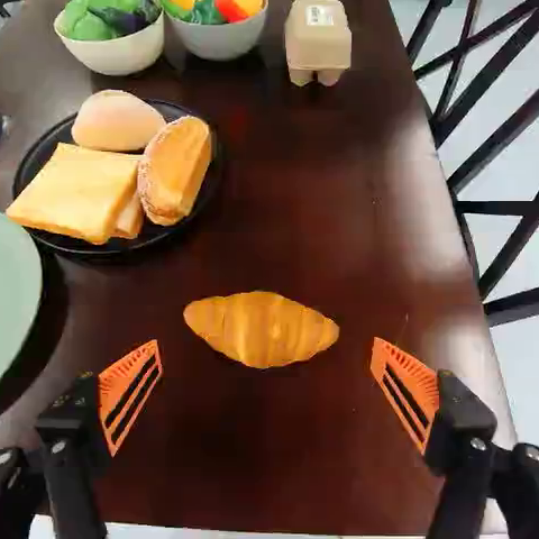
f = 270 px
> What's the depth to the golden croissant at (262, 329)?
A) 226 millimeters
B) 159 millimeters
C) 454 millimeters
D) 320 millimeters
A
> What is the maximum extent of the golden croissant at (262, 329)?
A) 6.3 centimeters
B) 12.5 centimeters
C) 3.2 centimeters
B
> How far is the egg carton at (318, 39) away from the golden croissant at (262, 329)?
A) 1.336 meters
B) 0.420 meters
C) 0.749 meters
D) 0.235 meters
B
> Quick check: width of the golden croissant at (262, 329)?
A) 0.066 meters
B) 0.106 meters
A
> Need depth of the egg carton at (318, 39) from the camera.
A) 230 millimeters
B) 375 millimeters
B
